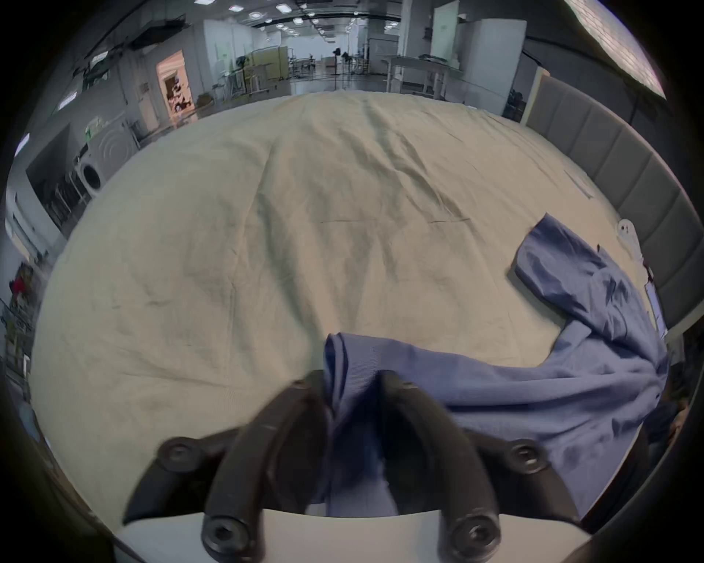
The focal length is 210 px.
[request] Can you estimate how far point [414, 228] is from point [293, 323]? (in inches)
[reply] 5.1 inches
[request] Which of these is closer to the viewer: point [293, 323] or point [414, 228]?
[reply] point [293, 323]
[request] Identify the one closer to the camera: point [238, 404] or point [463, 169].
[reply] point [238, 404]
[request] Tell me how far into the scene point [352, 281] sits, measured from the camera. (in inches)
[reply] 5.8 inches
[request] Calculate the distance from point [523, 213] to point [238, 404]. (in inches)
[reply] 14.1 inches
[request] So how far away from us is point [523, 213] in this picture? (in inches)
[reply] 8.2 inches
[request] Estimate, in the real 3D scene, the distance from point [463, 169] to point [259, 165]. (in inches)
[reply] 11.3 inches
